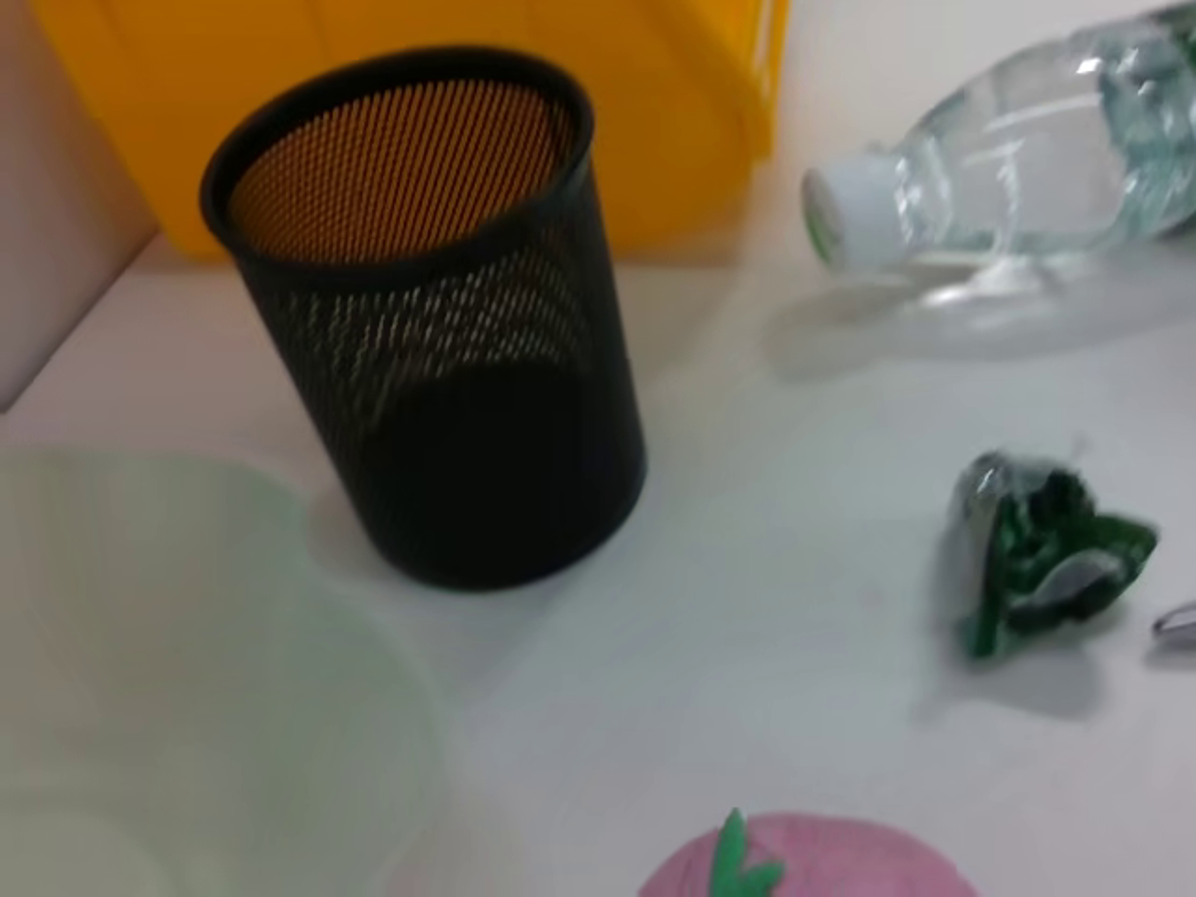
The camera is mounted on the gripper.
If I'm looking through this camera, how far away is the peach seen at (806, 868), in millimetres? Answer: ~222 millimetres
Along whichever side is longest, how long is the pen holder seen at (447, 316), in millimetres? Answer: ~128 millimetres
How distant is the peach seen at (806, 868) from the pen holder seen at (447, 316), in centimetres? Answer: ~12.8 centimetres
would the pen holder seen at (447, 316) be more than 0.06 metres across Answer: Yes
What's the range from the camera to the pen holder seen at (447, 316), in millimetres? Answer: ~225 millimetres
